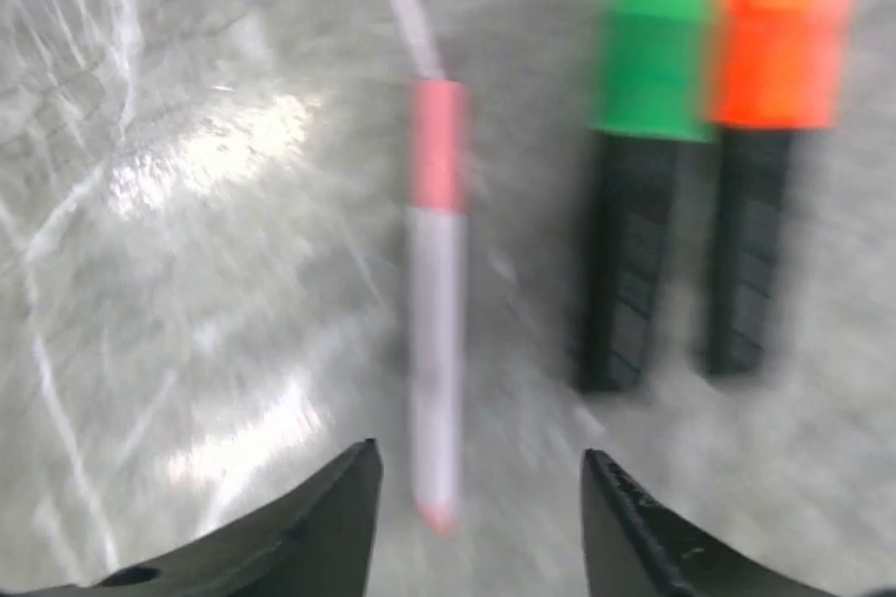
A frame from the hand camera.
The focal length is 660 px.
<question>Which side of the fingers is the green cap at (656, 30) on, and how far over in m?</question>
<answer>From here, 0.040m to the right.</answer>
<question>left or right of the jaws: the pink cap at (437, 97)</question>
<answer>I'm going with left.</answer>
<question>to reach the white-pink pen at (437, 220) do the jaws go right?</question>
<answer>No.</answer>
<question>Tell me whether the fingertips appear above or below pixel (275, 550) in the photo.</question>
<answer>The fingertips appear above pixel (275, 550) in the photo.</answer>
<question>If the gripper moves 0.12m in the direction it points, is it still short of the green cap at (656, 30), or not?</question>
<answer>No.</answer>
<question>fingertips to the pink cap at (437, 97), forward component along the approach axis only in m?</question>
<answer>About 0.074m.</answer>
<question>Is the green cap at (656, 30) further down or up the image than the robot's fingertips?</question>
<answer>In the image, the green cap at (656, 30) appears further up.</answer>
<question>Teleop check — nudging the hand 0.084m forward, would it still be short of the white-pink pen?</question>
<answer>No.</answer>
